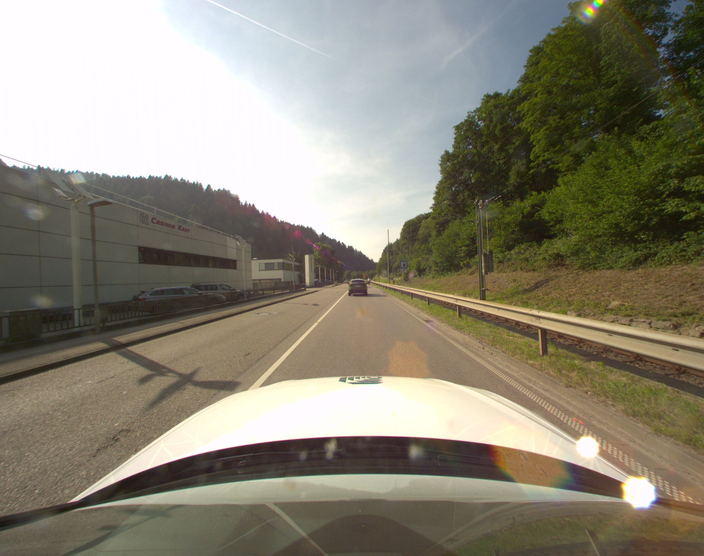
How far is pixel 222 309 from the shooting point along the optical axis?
44.4 feet

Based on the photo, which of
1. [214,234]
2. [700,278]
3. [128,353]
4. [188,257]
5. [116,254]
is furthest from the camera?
[214,234]

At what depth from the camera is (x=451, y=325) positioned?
25.8 ft

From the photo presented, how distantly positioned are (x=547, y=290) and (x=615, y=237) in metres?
4.23

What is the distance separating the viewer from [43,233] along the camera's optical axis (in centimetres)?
1297

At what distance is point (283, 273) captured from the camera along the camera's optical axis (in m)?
55.1

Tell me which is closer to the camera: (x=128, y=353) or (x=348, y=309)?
(x=128, y=353)

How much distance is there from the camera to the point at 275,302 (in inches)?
680

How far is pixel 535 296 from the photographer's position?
1622cm

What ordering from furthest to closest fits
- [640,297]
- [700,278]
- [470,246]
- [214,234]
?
1. [470,246]
2. [214,234]
3. [640,297]
4. [700,278]

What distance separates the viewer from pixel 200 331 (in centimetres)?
800

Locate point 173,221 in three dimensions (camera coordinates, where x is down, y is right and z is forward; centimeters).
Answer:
(-465, -1574, 2255)

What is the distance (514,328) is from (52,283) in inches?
806

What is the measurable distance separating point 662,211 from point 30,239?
30043 mm

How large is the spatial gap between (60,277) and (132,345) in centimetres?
1259

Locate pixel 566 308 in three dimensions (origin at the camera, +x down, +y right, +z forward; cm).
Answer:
(150, 1002, 1257)

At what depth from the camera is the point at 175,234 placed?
22.8 m

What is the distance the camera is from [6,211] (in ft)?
38.2

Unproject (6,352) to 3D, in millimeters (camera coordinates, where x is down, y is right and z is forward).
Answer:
(1585, -7423, 5576)

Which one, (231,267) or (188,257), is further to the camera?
(231,267)

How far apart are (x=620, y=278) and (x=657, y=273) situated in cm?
142

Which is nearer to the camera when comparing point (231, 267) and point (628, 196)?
point (628, 196)

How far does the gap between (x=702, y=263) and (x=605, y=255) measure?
475 centimetres
